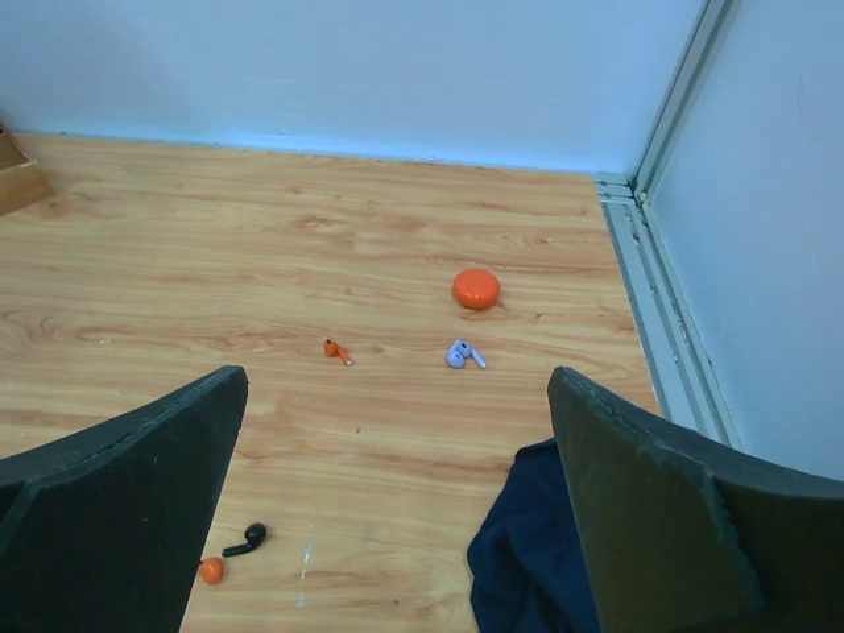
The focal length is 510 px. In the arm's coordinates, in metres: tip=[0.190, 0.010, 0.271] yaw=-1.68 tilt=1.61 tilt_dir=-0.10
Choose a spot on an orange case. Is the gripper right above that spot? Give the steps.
Orange case: pixel (476, 288)
Going straight down, the gripper lands at: (387, 609)
Offset right in the image ≈ 0.079 m
Offset up in the image ≈ 0.293 m
Image right, in the arm's axes = (cos(yaw), sin(yaw)) = (cos(-1.68), sin(-1.68)) = (-0.109, -0.994)
Image up, in the arm's axes = (-sin(yaw), cos(yaw)) = (0.994, -0.109)
Move = offset right × image right + offset up × image up = 0.079 × (-0.109, -0.994) + 0.293 × (0.994, -0.109) = (0.283, -0.110) m
Goal = tip + move = (0.190, 0.010) + (0.283, -0.110) = (0.473, -0.100) m
Length of the move = √(0.283² + (-0.110)²) = 0.304 m
Lined up (within 0.02 m)? 0.304 ≥ 0.02, so no
